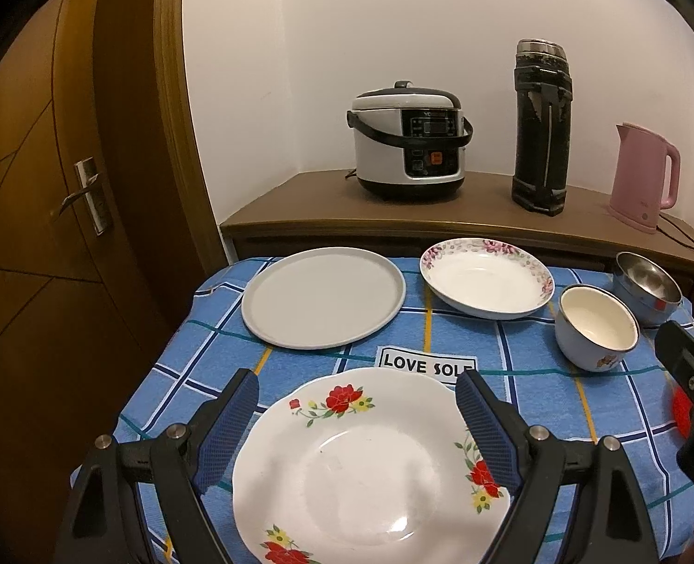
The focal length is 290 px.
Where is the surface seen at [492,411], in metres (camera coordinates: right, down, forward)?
(0.047, 0.042, 0.078)

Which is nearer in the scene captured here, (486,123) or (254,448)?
(254,448)

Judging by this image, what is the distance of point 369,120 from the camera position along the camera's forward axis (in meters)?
0.417

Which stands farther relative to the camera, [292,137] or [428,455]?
[292,137]

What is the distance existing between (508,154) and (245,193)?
0.683 metres

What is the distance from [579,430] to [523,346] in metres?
0.109

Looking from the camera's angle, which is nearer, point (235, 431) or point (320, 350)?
point (235, 431)

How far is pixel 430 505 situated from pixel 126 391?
2.050ft

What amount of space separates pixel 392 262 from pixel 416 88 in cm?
29.8

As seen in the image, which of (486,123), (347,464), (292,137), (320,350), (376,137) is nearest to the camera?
(347,464)

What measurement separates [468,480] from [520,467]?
121 mm

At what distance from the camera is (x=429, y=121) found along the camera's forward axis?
15.43 inches

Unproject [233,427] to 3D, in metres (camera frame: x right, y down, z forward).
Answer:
(-0.040, 0.050, 0.085)

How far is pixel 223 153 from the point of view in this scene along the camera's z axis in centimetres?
47.4

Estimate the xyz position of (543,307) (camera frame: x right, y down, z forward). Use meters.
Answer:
(0.239, 0.028, 0.289)

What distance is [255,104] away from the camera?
21.21 inches

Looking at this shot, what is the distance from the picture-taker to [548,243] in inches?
14.34

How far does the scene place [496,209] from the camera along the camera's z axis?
44.2 centimetres

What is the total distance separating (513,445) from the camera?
0.200 ft

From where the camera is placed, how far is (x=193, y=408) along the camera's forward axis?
223 millimetres

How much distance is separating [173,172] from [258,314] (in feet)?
0.890

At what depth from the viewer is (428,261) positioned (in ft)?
1.181

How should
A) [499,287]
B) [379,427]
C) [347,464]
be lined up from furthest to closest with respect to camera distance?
1. [499,287]
2. [379,427]
3. [347,464]
